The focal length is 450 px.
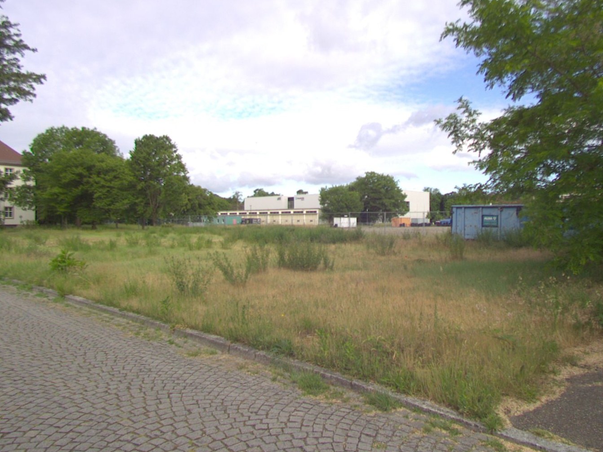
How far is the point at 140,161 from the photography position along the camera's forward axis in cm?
5156

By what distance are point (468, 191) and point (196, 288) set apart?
621 cm

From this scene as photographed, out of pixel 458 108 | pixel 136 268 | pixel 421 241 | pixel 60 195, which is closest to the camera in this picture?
pixel 458 108

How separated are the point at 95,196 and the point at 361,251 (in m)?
55.2

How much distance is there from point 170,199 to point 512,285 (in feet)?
158

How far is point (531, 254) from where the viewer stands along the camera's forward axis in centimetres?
1215

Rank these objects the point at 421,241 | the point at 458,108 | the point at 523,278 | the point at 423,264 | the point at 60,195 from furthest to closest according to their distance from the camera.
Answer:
the point at 60,195, the point at 421,241, the point at 423,264, the point at 458,108, the point at 523,278

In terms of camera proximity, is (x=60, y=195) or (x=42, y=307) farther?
(x=60, y=195)

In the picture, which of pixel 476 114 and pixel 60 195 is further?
pixel 60 195

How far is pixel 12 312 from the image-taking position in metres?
7.95

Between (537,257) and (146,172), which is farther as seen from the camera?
(146,172)

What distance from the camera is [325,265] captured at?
12.5 metres

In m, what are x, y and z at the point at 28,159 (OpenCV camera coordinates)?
(-45.17, -10.71, 76.43)

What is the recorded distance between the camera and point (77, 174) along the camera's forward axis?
60.8 m

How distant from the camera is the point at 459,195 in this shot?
8.33m

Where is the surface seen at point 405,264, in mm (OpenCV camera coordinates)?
(2989, 1081, 12713)

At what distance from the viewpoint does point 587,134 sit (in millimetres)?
8214

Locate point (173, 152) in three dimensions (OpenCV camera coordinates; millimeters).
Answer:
(-15559, -8748, 55579)

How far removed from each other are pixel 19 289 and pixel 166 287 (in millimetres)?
3891

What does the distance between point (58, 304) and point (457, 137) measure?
895 cm

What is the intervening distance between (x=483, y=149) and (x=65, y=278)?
986cm

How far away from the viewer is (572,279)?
765 cm

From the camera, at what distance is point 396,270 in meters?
11.5
